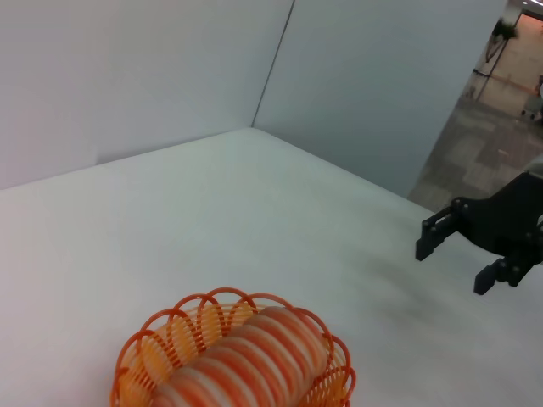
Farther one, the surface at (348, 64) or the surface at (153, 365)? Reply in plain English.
Between the surface at (348, 64) and the surface at (153, 365), the greater distance from the camera belongs to the surface at (348, 64).
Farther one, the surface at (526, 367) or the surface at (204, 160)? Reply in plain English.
Between the surface at (526, 367) and the surface at (204, 160), the greater distance from the camera belongs to the surface at (204, 160).
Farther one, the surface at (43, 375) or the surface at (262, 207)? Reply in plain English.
Between the surface at (43, 375) and the surface at (262, 207), the greater distance from the camera belongs to the surface at (262, 207).
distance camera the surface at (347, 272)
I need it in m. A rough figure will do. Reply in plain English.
The camera is separated from the surface at (347, 272) by 0.56 meters.
